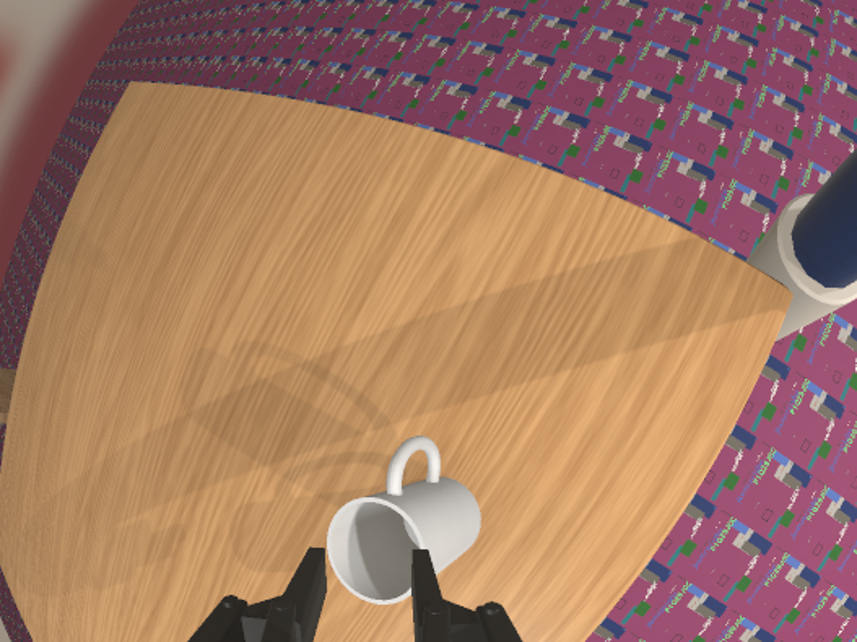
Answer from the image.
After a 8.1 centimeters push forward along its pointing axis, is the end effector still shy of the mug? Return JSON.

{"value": true}

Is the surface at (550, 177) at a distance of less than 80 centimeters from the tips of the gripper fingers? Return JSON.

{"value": true}

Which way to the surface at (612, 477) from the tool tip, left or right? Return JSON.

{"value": "right"}

